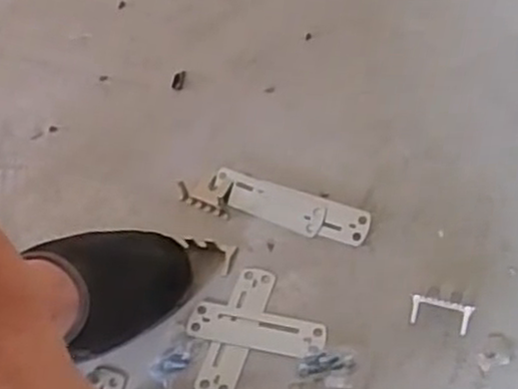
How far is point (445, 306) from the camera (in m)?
0.475
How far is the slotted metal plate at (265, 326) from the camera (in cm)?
49.1
